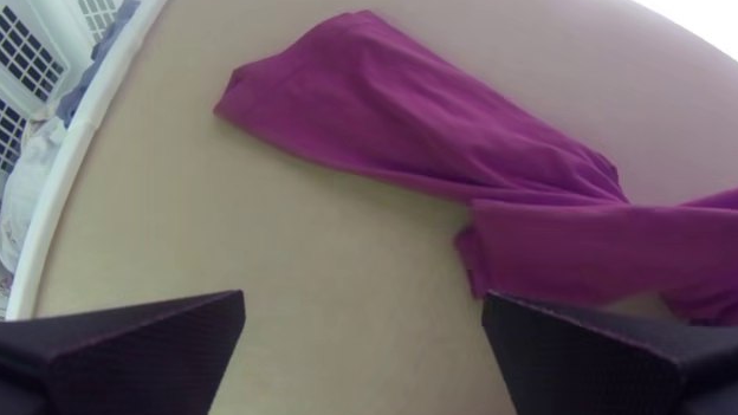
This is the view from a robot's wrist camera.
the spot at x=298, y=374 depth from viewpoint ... 10.0 inches
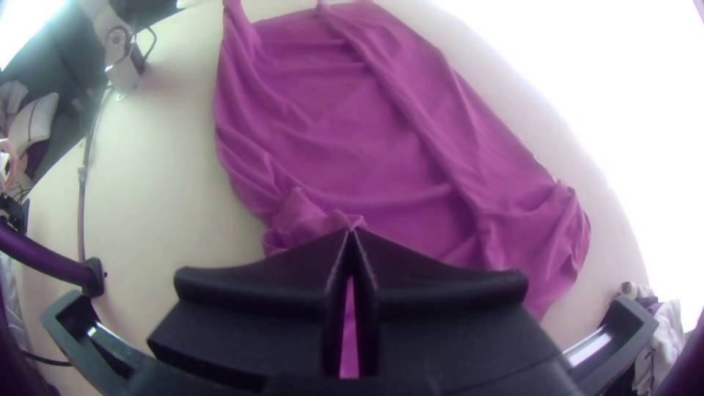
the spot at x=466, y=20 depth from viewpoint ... 18.2 inches
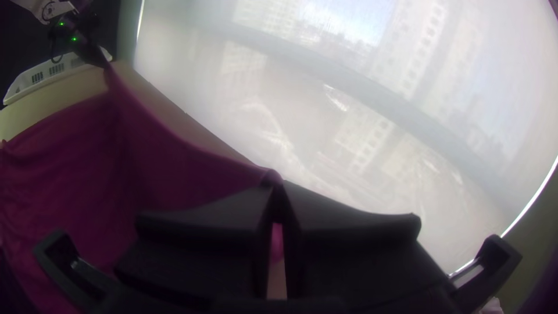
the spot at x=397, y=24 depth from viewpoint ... 13.3 inches
